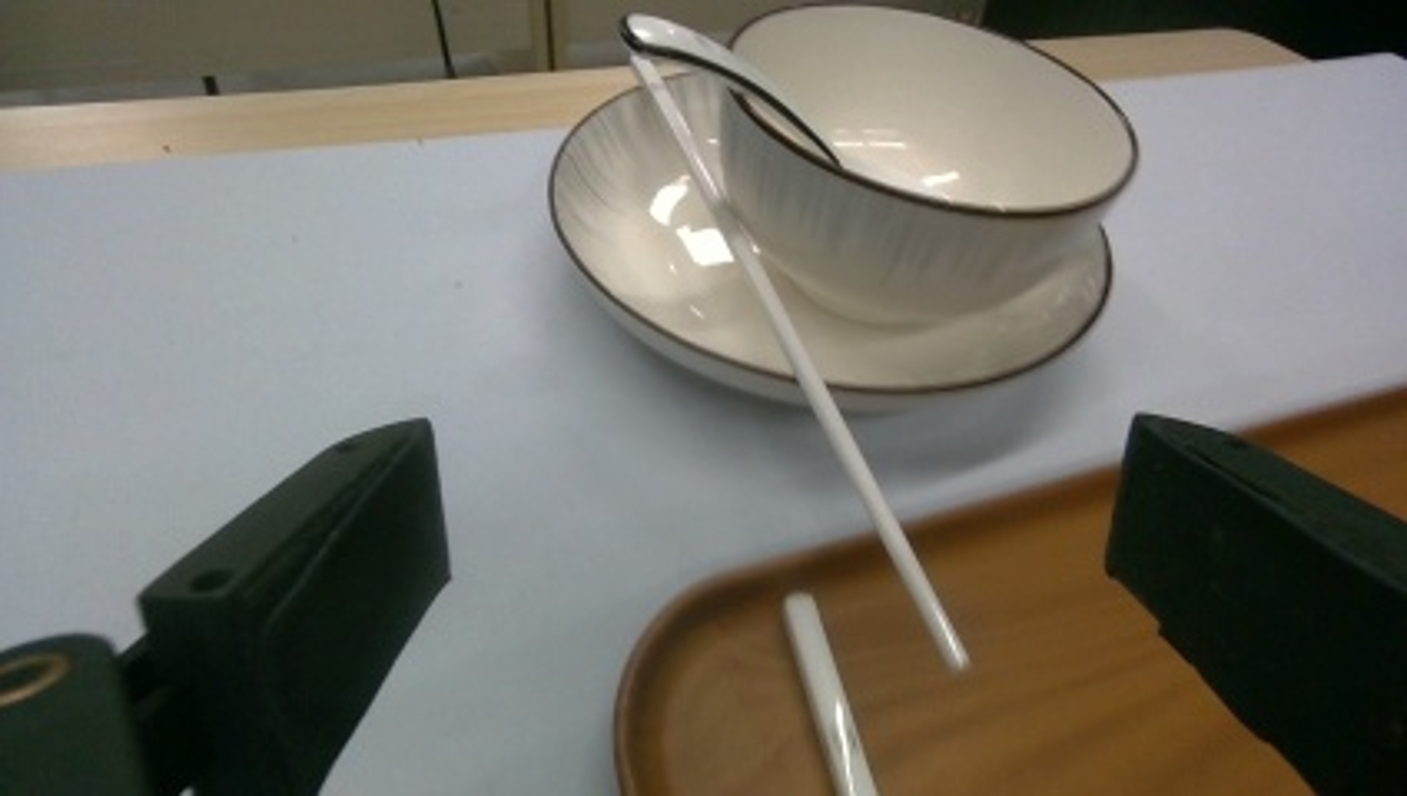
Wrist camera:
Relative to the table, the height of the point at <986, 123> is 52 mm.
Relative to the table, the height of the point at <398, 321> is 0 mm.
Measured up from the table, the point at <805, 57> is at 62 mm.
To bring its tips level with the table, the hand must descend 69 mm.
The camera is 157 mm above the table.
